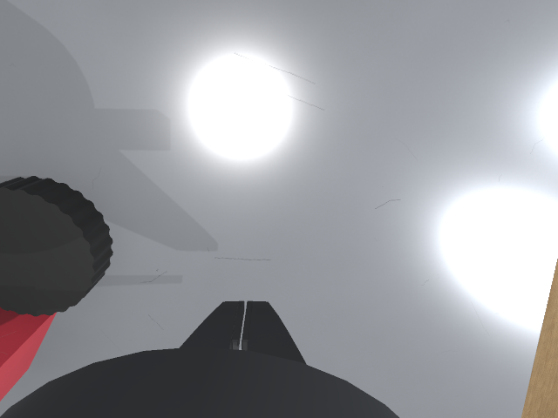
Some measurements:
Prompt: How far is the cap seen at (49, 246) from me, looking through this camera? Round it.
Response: Roughly 14 centimetres.

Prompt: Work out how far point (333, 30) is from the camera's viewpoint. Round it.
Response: Roughly 12 centimetres.

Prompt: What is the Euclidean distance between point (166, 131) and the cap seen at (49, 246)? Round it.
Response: Roughly 7 centimetres.

